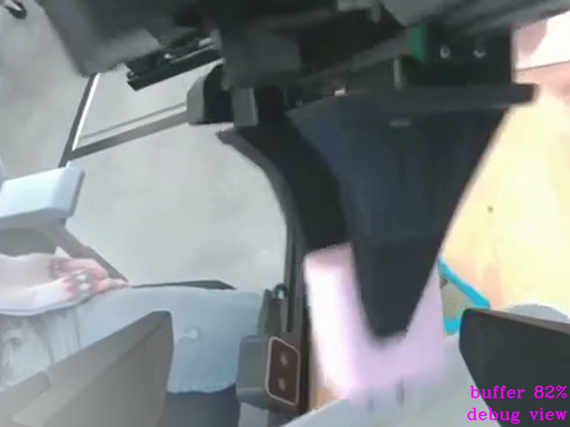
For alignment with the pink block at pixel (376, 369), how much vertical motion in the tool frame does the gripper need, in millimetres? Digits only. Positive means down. +37
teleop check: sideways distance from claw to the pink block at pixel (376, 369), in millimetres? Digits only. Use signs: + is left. -22
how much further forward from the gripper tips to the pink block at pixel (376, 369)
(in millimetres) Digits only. 39
